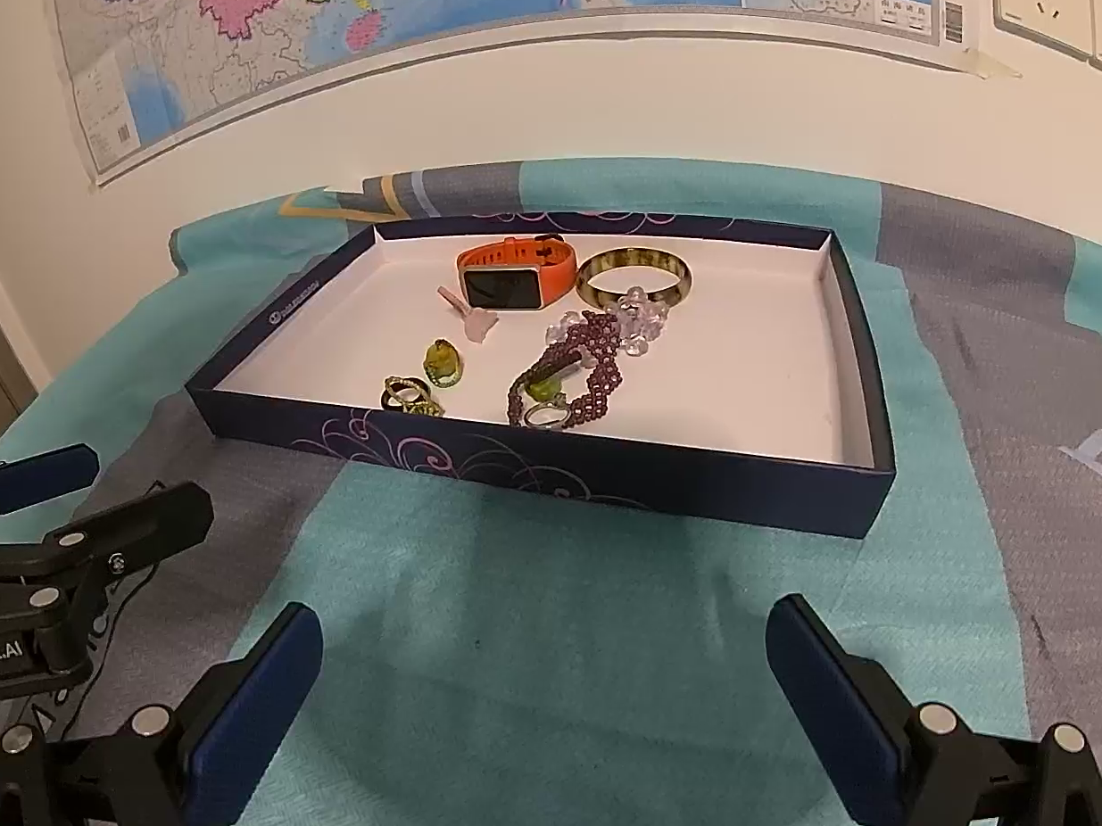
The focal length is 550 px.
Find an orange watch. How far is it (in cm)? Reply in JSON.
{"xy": [516, 273], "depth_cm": 26.7}
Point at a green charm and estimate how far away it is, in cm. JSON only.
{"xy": [441, 362], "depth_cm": 24.4}
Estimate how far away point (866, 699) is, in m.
0.068
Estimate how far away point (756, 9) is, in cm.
24.1
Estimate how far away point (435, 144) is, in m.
0.379
